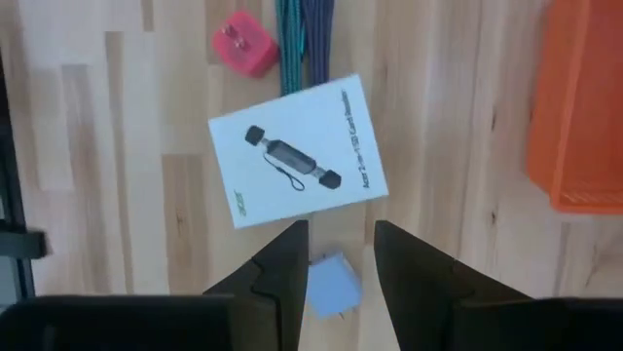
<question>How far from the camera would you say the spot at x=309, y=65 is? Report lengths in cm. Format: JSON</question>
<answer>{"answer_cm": 23.5}</answer>
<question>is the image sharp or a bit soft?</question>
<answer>It's a bit soft and blurry overall.</answer>
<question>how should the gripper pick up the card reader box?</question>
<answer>grip gently by opposite edges, don't crush it</answer>
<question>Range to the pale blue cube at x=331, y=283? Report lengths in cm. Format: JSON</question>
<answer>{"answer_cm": 24.6}</answer>
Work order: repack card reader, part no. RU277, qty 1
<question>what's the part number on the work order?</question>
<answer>The part number is RU277.</answer>
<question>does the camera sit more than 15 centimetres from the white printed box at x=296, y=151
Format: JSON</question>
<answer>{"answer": true}</answer>
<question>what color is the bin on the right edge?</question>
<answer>orange</answer>
